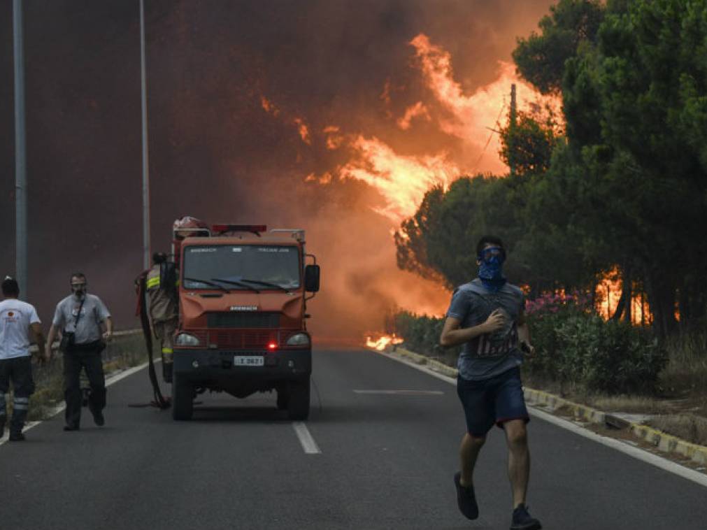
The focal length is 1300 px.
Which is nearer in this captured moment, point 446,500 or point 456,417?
point 446,500

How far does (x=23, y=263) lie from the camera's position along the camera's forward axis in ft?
73.9

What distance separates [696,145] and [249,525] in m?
9.28

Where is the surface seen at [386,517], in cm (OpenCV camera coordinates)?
(24, 188, 963)

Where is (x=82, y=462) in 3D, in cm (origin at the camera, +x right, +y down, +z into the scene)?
(-268, 196, 1290)

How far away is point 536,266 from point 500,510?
2387cm

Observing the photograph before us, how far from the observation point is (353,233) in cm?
7933

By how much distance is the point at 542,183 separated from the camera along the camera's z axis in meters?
26.9

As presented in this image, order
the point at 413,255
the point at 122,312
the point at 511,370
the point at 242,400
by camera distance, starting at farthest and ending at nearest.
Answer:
1. the point at 122,312
2. the point at 413,255
3. the point at 242,400
4. the point at 511,370

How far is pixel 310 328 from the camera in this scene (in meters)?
77.7

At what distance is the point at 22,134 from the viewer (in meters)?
23.1

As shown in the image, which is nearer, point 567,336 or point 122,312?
point 567,336

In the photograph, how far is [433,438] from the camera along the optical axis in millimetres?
15195

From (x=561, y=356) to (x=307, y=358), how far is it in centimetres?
619

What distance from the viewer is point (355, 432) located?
15.8 meters

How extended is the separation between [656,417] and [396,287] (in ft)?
191

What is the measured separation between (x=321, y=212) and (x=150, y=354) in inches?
2392

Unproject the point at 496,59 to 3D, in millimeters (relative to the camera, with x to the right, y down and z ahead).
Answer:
(5650, -8157, 51242)

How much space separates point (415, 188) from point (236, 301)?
40734 mm

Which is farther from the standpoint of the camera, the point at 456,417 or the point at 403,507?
the point at 456,417

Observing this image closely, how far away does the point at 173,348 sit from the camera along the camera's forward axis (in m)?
17.3

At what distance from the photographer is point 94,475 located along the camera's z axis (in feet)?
39.1

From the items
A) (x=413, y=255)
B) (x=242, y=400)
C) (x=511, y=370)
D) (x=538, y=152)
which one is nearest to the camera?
(x=511, y=370)
